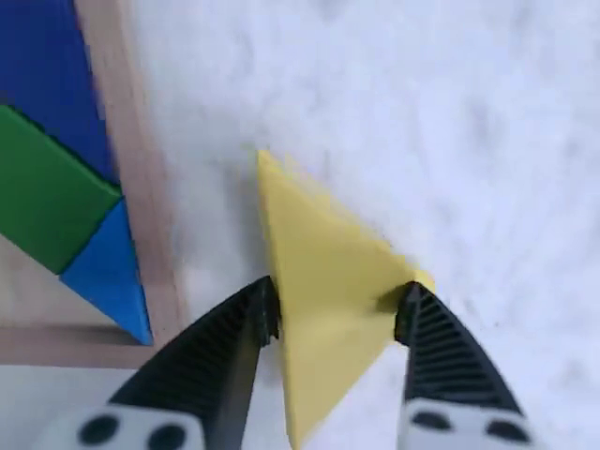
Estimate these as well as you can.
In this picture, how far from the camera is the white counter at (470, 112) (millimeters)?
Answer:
The distance between the lens and the white counter at (470, 112) is 108 mm.
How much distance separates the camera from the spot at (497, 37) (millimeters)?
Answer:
The estimated depth of the spot at (497, 37) from the camera is 101 mm.
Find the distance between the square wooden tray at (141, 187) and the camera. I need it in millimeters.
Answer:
The range from the camera to the square wooden tray at (141, 187) is 113 mm.
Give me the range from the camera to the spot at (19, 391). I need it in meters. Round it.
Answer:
In camera coordinates, the spot at (19, 391) has a depth of 0.16 m.
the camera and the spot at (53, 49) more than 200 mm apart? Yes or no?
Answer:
No
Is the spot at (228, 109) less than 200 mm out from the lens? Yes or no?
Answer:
Yes
